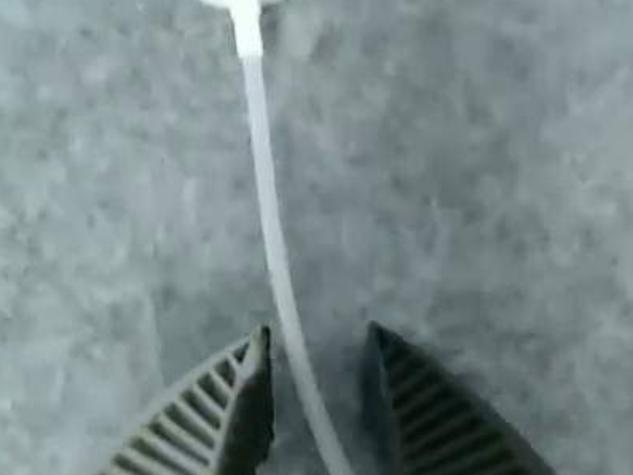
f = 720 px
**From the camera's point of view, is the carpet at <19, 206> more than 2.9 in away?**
Yes.

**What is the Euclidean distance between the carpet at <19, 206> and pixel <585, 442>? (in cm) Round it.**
About 11 cm.

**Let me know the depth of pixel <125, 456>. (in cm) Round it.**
About 10 cm.

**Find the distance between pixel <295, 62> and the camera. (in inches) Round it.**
About 6 in.

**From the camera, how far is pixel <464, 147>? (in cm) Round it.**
About 13 cm.

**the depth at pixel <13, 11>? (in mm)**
About 150 mm.

